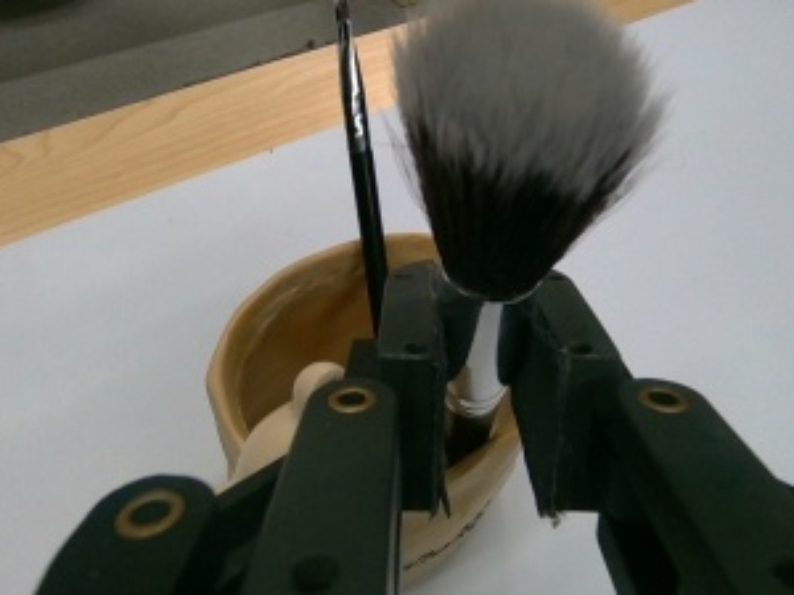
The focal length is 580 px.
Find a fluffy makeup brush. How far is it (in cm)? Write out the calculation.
Position in the image: (530, 109)
Opposite edges: (415, 170), (647, 88)
Size in pixels = √((647 − 415)² + (170 − 88)²) = 246 px
Actual size ≈ 2.9 cm
Depth = focal length × actual size / size in pixels = 580 × 2.9 / 246 = 6.8 cm
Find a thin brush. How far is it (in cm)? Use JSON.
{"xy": [374, 257], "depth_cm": 14.4}
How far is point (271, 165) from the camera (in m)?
0.273
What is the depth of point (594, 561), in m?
0.178
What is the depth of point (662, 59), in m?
0.356
